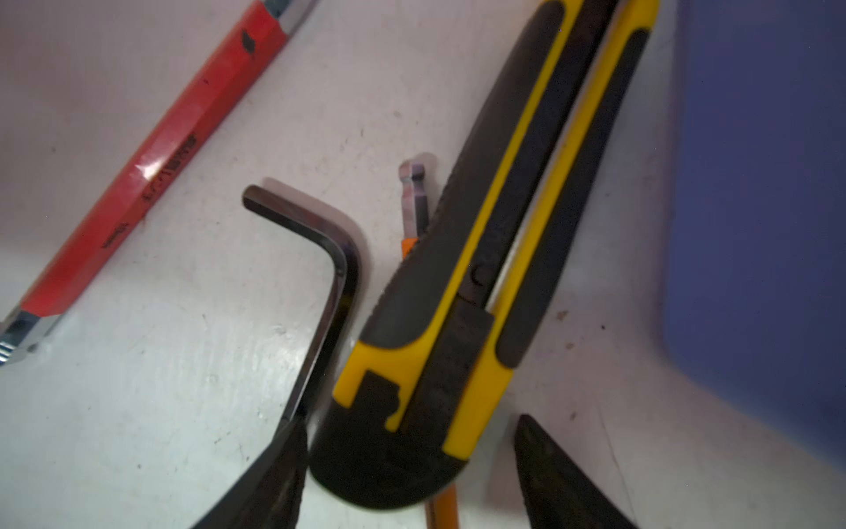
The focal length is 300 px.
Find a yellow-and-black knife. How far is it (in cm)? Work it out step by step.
Position in the image: (454, 322)
Endpoints: (434, 214), (558, 280)
Apparent span = sqrt((558 - 434)**2 + (280 - 214)**2) = 140 px
Physical span ~ 3.4 cm
Distance from the camera = focal length * physical span / apparent span = 300 * 3.4 / 140 = 7.3 cm
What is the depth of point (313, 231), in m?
0.093
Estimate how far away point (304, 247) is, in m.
0.102
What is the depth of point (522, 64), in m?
0.072
